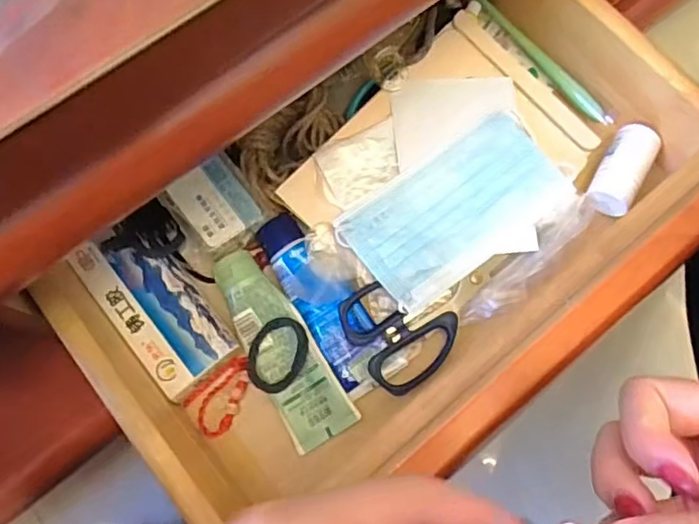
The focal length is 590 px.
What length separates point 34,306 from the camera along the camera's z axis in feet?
1.32

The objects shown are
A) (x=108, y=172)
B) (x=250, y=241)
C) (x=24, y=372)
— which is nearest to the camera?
(x=108, y=172)

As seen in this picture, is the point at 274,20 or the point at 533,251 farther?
the point at 533,251

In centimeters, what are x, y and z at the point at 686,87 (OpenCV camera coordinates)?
(24.9, -12.9, 41.8)

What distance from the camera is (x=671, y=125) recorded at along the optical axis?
1.461 ft

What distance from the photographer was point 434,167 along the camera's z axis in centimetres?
46.8

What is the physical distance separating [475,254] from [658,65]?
198 mm

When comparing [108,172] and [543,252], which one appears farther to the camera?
[543,252]

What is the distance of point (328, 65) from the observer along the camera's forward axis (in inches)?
13.08

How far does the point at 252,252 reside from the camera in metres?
0.48

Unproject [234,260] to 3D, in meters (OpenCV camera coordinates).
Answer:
(-0.087, -0.001, 0.456)

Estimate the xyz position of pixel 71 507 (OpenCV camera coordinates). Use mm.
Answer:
(-297, 263, 654)

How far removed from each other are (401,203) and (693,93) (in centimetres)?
23.0

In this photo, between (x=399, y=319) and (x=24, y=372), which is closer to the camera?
(x=399, y=319)

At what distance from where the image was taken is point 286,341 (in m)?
0.46

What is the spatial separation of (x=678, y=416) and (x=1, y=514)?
0.57 meters

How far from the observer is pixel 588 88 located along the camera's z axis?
49.8 centimetres

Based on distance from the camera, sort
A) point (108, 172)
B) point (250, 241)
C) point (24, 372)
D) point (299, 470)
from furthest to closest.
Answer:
1. point (24, 372)
2. point (250, 241)
3. point (299, 470)
4. point (108, 172)

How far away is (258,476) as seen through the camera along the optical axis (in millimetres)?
443

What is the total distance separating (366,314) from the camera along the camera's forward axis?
0.45m

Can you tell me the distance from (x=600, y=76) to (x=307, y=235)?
0.911ft

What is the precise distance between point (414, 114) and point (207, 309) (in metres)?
0.22

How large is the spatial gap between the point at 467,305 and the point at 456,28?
234 mm
